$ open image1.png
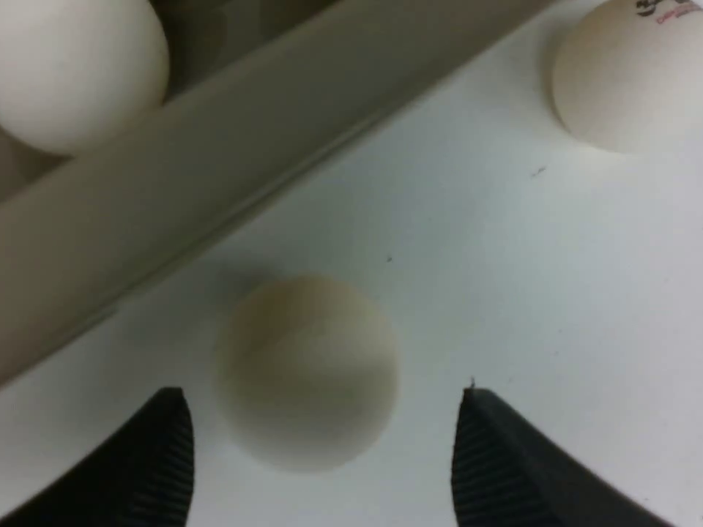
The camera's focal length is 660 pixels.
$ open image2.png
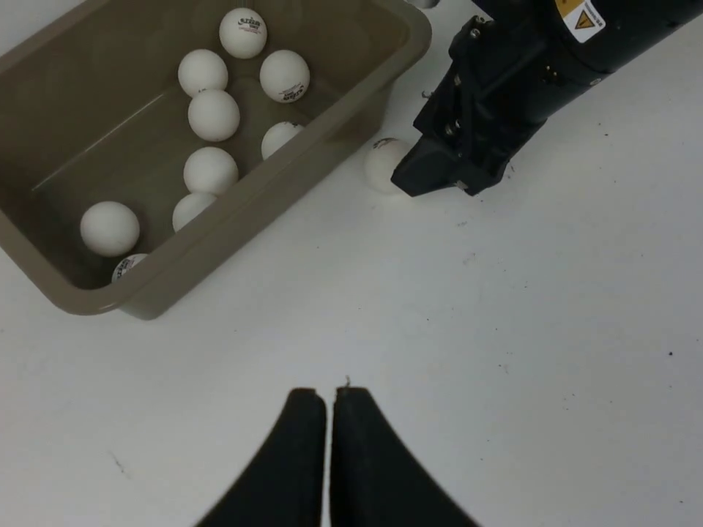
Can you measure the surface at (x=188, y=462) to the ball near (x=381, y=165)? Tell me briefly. About 23.6 cm, straight-line.
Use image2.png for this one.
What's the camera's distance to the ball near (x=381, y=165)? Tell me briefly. Around 46.5 cm.
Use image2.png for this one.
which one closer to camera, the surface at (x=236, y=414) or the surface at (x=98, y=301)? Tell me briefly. The surface at (x=98, y=301), it seems.
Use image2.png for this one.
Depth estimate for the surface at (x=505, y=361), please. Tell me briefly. Estimated at 42.5 cm.
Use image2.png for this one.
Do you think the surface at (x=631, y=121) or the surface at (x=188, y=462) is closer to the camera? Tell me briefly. Looks like the surface at (x=188, y=462).
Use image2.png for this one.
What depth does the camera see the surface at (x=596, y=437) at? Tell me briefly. Estimated at 39.8 cm.
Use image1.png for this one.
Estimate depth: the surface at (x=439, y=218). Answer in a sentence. It's roughly 17.8 cm from the lens.
